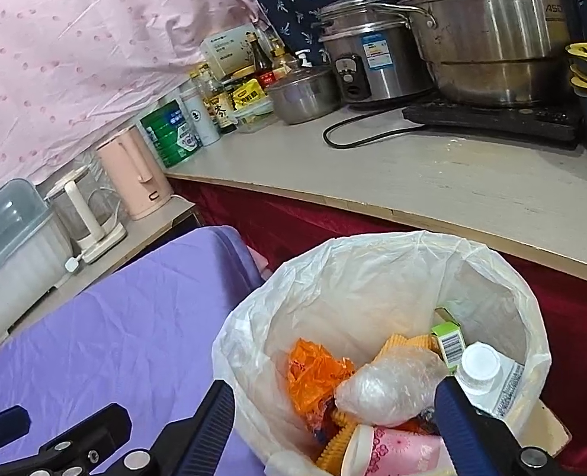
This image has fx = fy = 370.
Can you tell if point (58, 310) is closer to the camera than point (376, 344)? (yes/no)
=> no
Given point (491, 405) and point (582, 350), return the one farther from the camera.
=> Measured from the camera, the farther of point (491, 405) and point (582, 350) is point (582, 350).
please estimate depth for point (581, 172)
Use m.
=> Point (581, 172) appears at a camera distance of 0.329 m.
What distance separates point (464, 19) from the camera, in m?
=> The image puts point (464, 19) at a depth of 0.381 m.
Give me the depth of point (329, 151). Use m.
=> From the viewpoint of this photo, point (329, 151) is 0.630 m away.
